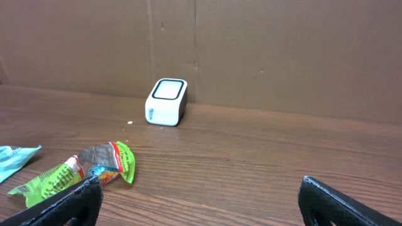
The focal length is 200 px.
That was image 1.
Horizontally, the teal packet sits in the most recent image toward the left.
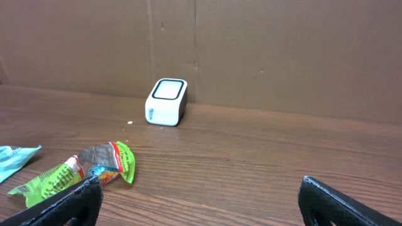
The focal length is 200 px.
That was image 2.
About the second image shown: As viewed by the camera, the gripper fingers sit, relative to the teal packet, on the right.
